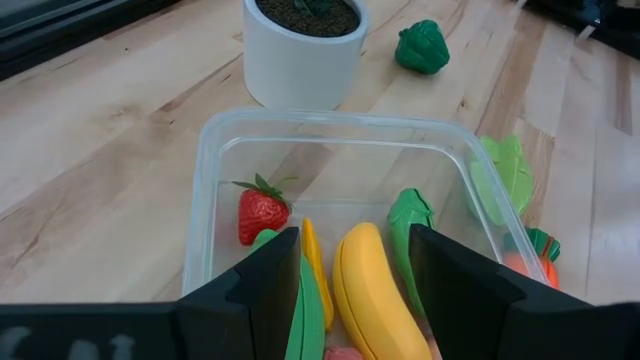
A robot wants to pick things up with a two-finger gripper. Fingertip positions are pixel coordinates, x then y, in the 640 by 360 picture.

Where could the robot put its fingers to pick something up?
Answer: [[390, 38], [449, 75]]

